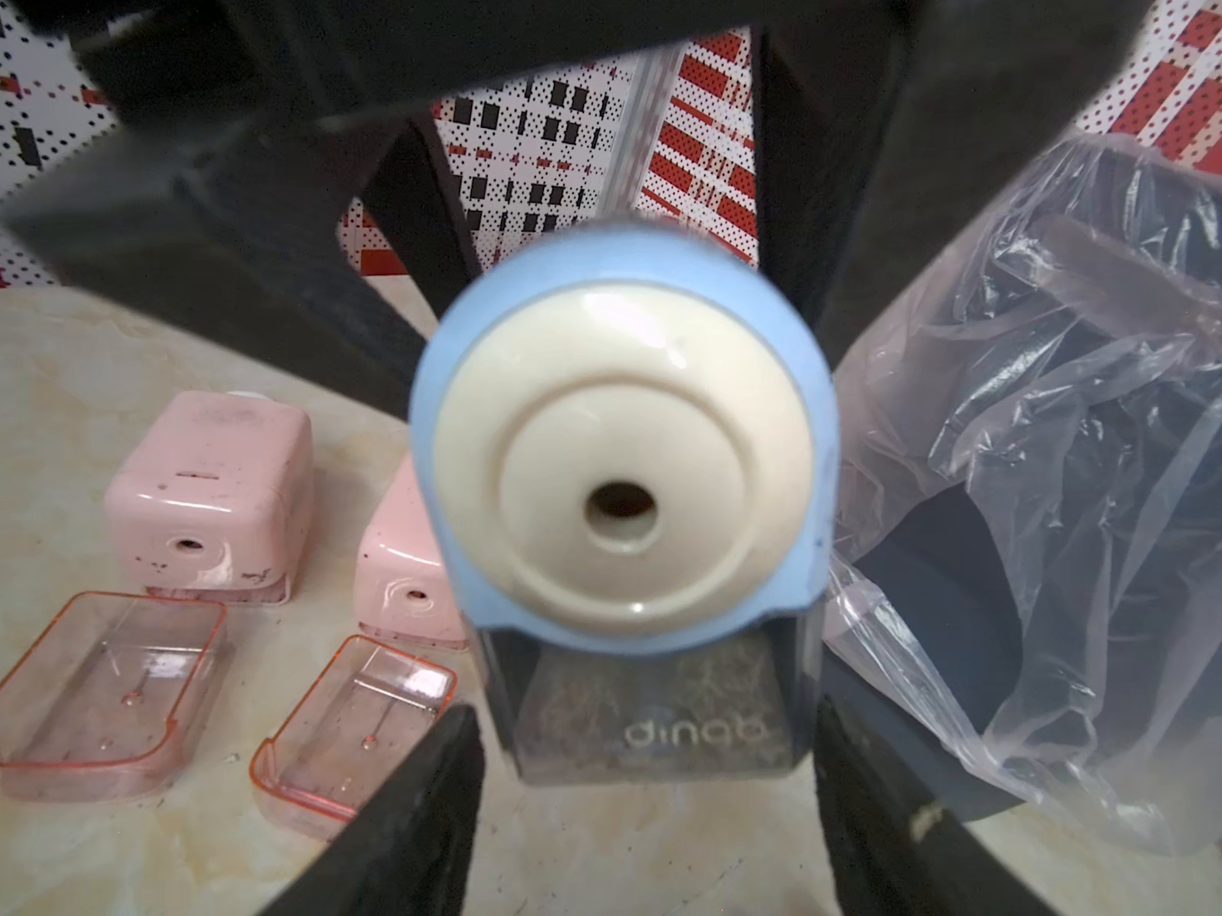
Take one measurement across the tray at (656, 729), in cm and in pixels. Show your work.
True size: about 5.2 cm
Edges: (493, 713), (818, 687)
Size in pixels = sqrt((818 - 493)^2 + (713 - 687)^2) = 326 px
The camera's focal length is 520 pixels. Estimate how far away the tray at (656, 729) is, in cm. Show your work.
Depth = focal length * true size / size in pixels = 520 * 5.2 / 326 = 8.3 cm
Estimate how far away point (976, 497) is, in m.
0.197
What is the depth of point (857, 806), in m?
0.077
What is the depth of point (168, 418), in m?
0.215
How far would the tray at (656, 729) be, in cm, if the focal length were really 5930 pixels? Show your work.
Depth = focal length * true size / size in pixels = 5930 * 5.2 / 326 = 94.6 cm
